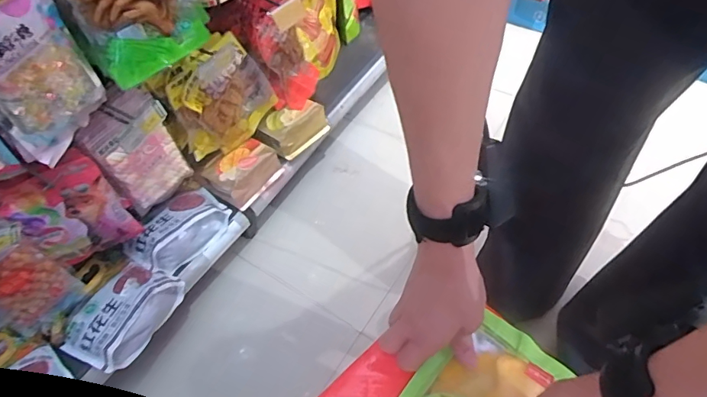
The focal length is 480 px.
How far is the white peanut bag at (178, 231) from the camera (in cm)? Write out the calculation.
Opposite edges: (214, 196), (144, 266)
Physical span ≈ 20.3 cm
Span in the image = √((214 - 144)² + (266 - 196)²) = 99 px
Distance from the camera = focal length × physical span / span in the image = 480 × 20.3 / 99 = 98.4 cm
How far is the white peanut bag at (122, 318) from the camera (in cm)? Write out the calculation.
Opposite edges: (159, 270), (85, 362)
Physical span ≈ 21.8 cm
Span in the image = √((159 - 85)² + (362 - 270)²) = 118 px
Distance from the camera = focal length × physical span / span in the image = 480 × 21.8 / 118 = 88.7 cm
